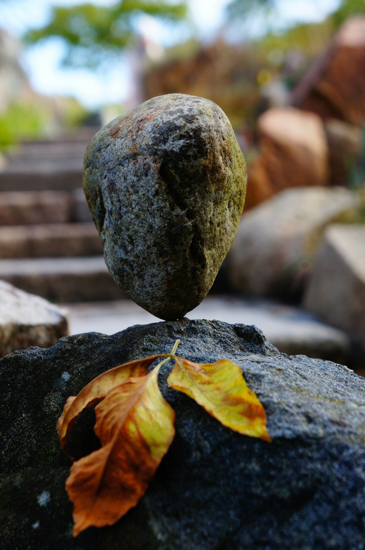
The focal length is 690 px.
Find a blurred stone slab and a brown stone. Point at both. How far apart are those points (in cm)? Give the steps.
Blurred stone slab: pixel (232, 311), depth ≈ 166.2 cm
Brown stone: pixel (284, 239), depth ≈ 184.8 cm
Difference across the image ≈ 23.8 cm
Depth difference = 184.8 - 166.2 = 18.6 cm
Distance = √(difference across the image² + depth difference²) = √(23.8² + 18.6²) = 30.2 cm
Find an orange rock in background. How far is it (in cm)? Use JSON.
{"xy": [287, 154], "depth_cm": 246.2}
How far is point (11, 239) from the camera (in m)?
1.998
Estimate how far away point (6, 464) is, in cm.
77.3
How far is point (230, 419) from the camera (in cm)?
68.9
